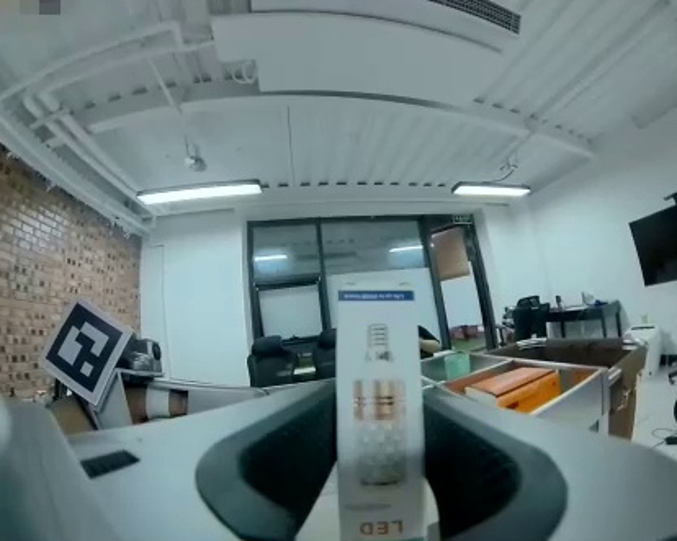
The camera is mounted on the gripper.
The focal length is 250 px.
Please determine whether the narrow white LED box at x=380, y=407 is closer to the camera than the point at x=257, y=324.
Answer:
Yes.
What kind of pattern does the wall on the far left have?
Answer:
A brick pattern
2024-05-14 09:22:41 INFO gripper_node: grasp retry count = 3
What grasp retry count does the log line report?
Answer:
The log line reports a grasp retry count of 3.
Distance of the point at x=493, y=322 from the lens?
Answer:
3.16 m.
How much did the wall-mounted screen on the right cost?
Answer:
Can't tell from the photo.
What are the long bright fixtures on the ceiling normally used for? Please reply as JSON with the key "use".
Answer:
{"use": "lighting the room"}
